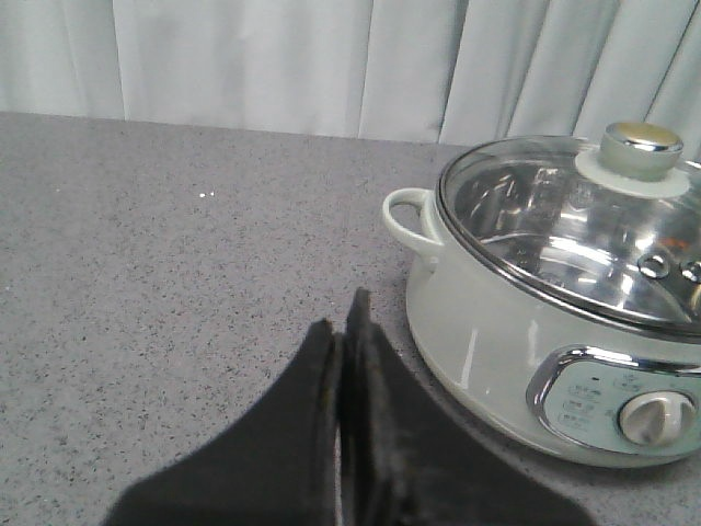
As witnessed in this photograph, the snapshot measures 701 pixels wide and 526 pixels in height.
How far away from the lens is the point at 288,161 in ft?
2.229

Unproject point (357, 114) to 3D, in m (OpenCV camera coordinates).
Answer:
(0.008, -0.170, 0.737)

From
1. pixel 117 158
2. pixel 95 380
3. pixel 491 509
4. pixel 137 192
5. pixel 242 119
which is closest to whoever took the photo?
pixel 491 509

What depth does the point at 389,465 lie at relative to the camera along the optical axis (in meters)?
0.067

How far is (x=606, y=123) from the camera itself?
75.8cm

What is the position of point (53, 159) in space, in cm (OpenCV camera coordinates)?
(-34.4, -9.2, 62.5)

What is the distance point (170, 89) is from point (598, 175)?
55.7 centimetres

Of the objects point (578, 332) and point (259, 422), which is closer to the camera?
point (259, 422)

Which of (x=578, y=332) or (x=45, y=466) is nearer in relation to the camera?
(x=578, y=332)

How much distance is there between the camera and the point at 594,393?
0.972ft

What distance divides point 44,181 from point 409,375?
0.602 meters

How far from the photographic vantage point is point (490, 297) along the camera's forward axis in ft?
1.039

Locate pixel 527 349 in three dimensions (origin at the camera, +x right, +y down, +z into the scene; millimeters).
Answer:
(101, 63, 310)

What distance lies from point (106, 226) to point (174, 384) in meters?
0.218

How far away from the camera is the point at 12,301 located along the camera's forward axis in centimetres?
43.6

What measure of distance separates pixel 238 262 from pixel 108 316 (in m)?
0.119

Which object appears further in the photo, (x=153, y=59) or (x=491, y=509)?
(x=153, y=59)

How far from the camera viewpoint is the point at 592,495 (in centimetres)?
34.5

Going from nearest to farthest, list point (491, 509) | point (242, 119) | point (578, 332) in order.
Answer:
point (491, 509) → point (578, 332) → point (242, 119)

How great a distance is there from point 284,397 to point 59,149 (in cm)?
66.7

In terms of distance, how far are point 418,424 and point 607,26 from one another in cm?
75.7

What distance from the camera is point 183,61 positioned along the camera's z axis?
0.684 metres

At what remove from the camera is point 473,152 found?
0.425 m
